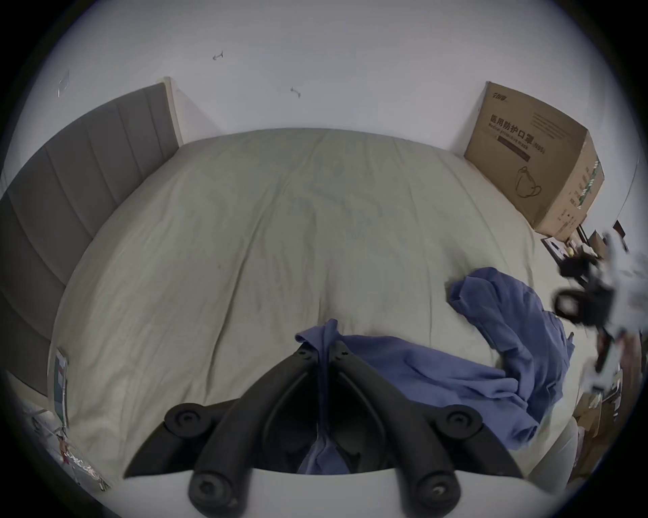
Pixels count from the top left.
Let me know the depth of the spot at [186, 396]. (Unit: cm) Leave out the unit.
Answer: 13.8
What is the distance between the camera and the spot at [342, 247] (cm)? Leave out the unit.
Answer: 28.1
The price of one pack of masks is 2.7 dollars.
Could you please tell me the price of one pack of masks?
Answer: One pack of masks costs 2.7 dollars.
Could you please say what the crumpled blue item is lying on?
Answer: A bed
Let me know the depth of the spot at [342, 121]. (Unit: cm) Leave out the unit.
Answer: 70.2
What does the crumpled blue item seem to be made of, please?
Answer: It seems to be made of soft fabric.
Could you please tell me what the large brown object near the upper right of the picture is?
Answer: A cardboard box
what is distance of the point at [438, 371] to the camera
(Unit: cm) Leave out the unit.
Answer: 16.9
